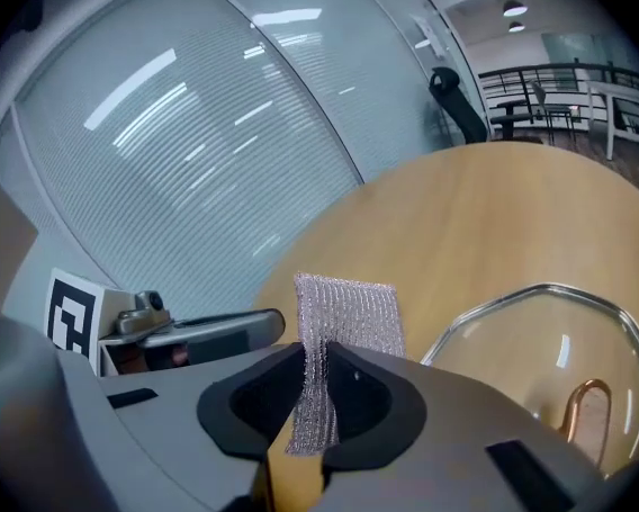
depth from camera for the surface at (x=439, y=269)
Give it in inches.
8.8 in.
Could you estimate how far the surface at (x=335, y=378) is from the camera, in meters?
0.088 m.
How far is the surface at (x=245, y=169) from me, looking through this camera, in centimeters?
52.7 cm.
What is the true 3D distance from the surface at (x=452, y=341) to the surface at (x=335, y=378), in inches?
6.1 in.
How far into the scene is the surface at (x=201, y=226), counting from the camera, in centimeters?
50.4 cm.
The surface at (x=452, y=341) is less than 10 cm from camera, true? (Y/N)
N.
